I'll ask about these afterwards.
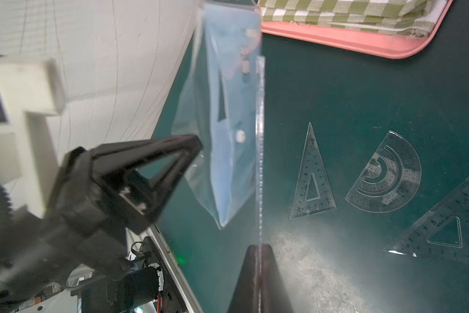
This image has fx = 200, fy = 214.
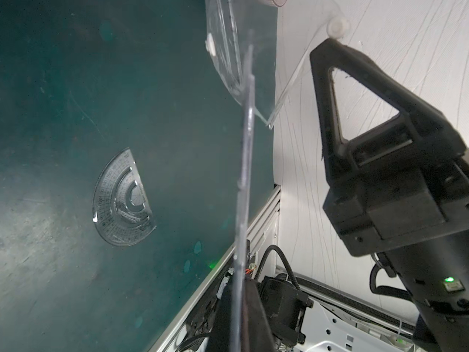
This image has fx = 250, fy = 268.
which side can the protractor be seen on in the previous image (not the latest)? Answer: right
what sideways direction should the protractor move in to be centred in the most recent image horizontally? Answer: right
